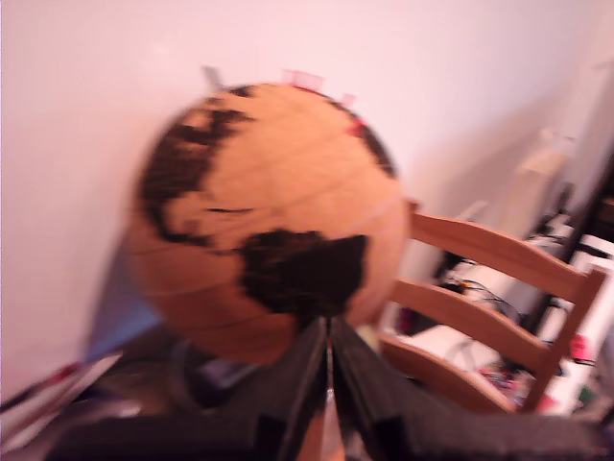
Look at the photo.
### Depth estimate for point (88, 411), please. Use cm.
43.4 cm

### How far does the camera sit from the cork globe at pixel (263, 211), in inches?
12.0 in

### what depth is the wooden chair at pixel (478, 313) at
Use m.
0.766 m

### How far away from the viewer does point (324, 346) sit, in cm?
11.4 cm

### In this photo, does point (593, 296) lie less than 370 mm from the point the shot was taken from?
nope

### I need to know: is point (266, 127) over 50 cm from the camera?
nope

